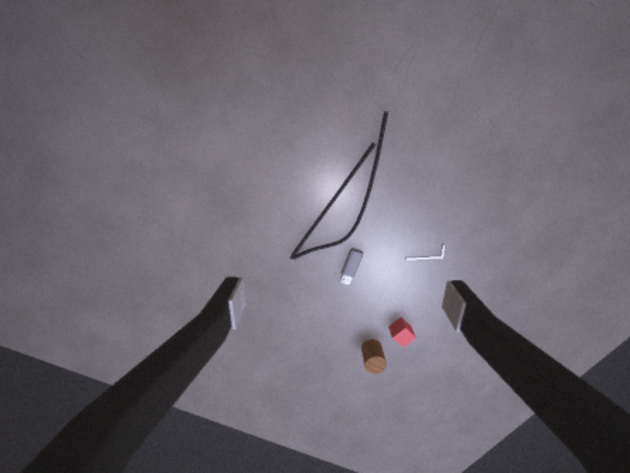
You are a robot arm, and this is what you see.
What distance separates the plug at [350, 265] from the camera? 35.1 cm
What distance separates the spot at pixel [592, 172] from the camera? 31.5 cm
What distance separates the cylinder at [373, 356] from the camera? 37.6 cm
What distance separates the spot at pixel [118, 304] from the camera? 38.5 cm
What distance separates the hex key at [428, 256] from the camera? 35.3 cm
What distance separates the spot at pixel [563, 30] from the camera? 26.7 cm
